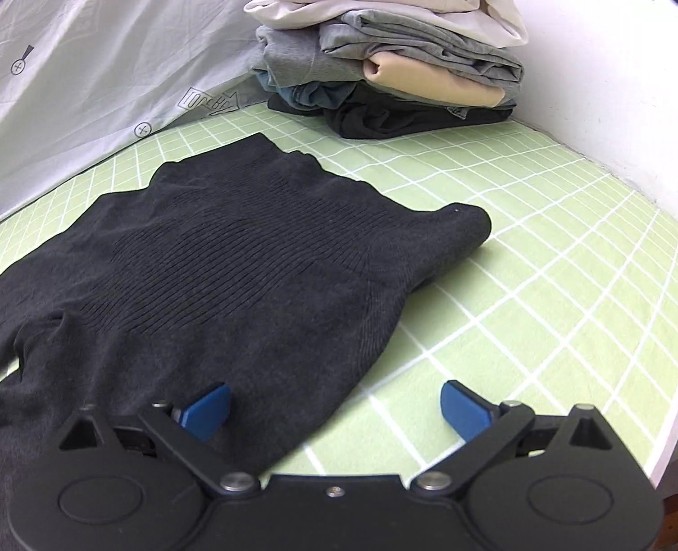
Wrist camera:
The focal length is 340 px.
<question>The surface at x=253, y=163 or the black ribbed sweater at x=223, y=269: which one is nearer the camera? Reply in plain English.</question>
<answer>The black ribbed sweater at x=223, y=269, it seems.</answer>
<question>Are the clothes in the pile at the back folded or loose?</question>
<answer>They are folded and stacked in a pile.</answer>
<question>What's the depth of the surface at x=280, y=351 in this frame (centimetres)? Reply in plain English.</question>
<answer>About 16 cm from the camera.</answer>
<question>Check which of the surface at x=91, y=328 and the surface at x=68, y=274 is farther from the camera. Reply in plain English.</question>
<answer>The surface at x=68, y=274 is the farther one.</answer>
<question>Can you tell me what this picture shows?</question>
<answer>A black gripper with blue finger pads is in front of a dark ribbed garment spread on a pale green sheet with white grid lines, with a stack of folded clothes behind it.</answer>
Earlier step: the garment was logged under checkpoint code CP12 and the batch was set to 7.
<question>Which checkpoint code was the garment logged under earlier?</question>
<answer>Checkpoint code CP12</answer>
